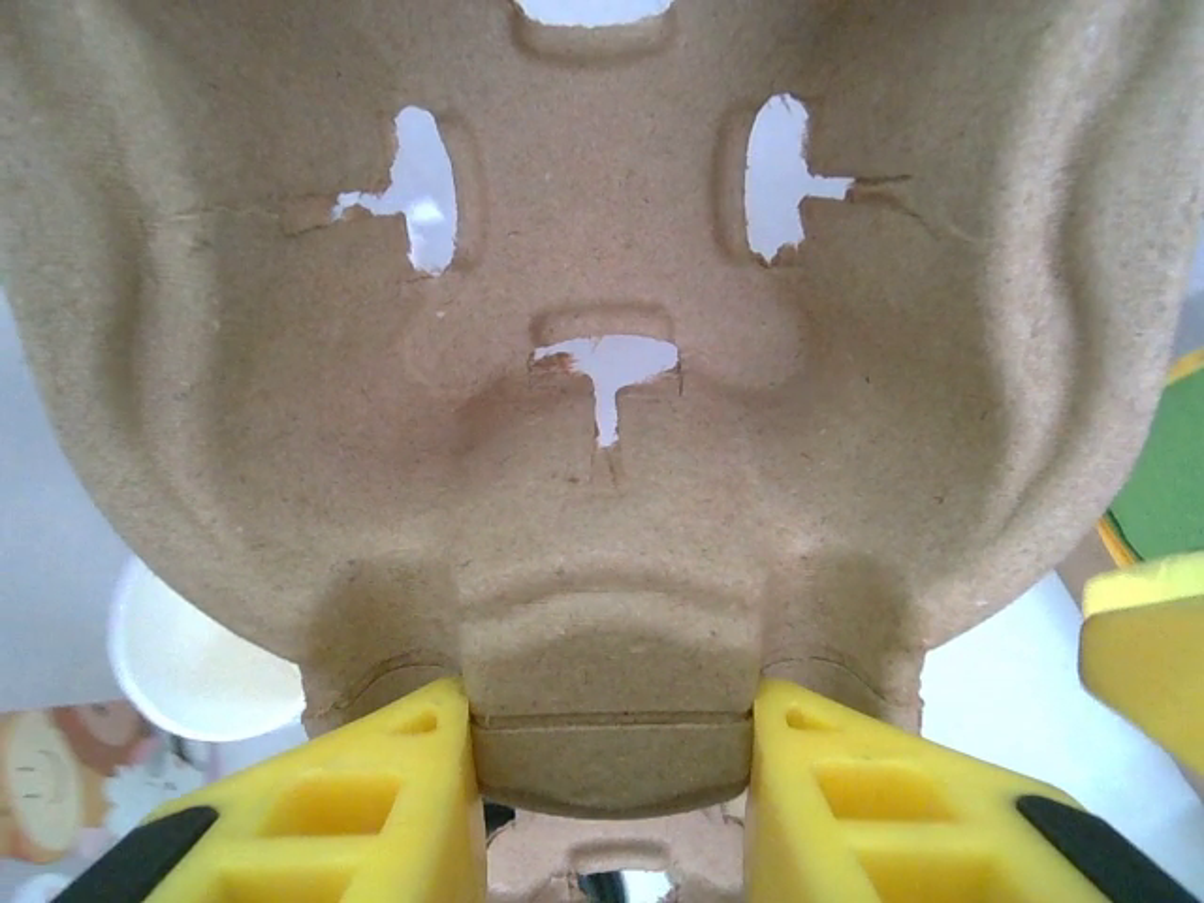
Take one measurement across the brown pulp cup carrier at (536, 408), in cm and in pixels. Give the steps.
Physical size ≈ 10.3 cm
Edge pixels: (49, 408), (1152, 408)
Apparent size = 1152 - 49 = 1103 px
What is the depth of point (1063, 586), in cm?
41.5
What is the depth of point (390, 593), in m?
0.09
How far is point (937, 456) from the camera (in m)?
0.08
